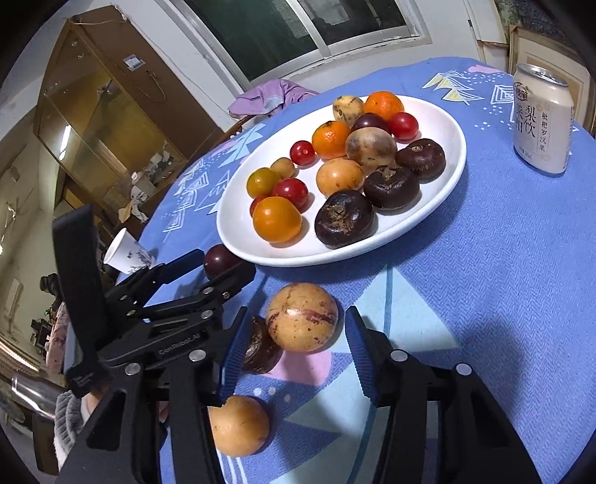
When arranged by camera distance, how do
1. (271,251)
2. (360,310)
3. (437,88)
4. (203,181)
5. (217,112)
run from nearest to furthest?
(360,310) < (271,251) < (437,88) < (203,181) < (217,112)

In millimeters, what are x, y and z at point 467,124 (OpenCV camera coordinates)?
(190, -146, 176)

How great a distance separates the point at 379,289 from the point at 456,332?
58 mm

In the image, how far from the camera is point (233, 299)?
0.662 ft

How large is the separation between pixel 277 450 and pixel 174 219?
44.2 centimetres

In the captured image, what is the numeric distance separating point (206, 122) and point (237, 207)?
131.8 centimetres

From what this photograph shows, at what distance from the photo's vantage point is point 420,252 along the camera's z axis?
0.458ft

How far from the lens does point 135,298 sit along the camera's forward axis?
15.7 centimetres

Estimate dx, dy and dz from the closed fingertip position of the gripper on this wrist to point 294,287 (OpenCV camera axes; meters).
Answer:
(-0.004, -0.017, 0.005)

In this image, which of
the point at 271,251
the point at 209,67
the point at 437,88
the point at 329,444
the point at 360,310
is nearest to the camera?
the point at 329,444

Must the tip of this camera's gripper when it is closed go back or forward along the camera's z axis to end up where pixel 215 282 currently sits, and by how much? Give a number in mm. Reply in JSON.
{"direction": "forward", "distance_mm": 23}

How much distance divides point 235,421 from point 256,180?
205 millimetres

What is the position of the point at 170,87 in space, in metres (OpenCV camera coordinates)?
(-0.741, -0.956, 0.900)

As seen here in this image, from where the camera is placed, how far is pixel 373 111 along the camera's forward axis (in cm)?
20.3

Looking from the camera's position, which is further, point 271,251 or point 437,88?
point 437,88

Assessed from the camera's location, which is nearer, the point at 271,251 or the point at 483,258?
the point at 483,258

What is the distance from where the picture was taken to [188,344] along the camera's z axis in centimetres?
10.9

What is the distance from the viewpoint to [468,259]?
119mm

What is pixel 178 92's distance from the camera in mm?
959

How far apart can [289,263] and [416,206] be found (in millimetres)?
98

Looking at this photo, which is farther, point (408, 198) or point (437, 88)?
point (437, 88)

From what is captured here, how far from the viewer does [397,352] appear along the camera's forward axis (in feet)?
0.24

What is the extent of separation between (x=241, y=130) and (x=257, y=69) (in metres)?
0.51

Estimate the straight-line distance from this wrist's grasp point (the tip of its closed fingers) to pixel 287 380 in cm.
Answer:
4.9

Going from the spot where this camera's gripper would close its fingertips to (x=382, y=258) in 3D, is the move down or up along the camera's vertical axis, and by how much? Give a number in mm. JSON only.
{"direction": "up", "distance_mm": 33}

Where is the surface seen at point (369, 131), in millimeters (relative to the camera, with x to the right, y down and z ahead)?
(57, -100, 161)

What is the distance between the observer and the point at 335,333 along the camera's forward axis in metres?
0.14
